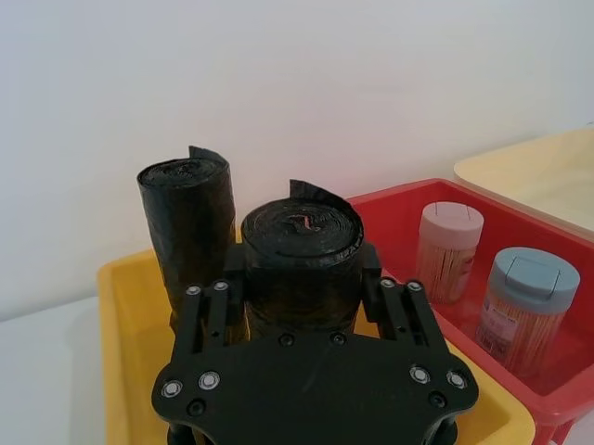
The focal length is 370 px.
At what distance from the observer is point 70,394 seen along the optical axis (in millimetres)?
263

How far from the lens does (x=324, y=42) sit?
14.63 inches

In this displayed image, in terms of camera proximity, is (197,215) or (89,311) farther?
(89,311)

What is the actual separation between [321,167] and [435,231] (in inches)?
6.80

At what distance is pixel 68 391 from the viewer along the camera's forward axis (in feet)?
0.870

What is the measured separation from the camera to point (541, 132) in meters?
0.610

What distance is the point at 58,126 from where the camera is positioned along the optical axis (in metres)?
0.287

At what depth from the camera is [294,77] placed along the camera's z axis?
14.65 inches

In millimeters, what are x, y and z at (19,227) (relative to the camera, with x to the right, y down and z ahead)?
(-229, 9, 298)

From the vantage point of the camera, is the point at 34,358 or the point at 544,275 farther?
the point at 34,358

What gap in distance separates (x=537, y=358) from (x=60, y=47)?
0.410 metres

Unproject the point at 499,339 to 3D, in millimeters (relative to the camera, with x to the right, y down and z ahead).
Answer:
(141, 86, 255)

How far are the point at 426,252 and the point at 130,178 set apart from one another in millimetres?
271

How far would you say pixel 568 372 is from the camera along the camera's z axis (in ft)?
0.873

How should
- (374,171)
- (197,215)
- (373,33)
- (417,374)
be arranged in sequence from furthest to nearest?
(374,171) > (373,33) > (197,215) > (417,374)

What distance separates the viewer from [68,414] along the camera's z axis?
0.821 feet

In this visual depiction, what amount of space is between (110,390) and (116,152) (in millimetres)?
200
